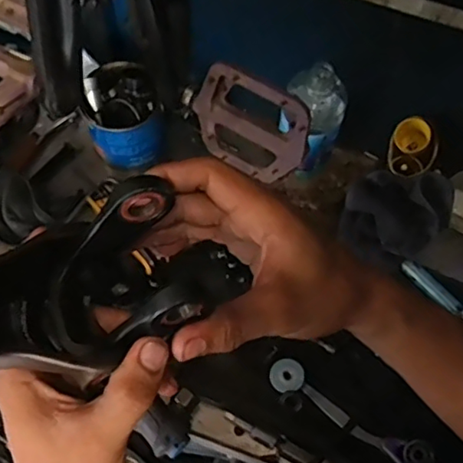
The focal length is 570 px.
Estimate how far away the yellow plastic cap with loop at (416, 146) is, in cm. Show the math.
Endpoints: (413, 116), (412, 176)
Actual span ≈ 7.2 cm
Apparent span = √((413 − 412)² + (176 − 116)²) = 60 px
Distance from the camera = focal length × actual span ÷ apparent span = 570 × 7.2 ÷ 60 = 68.4 cm
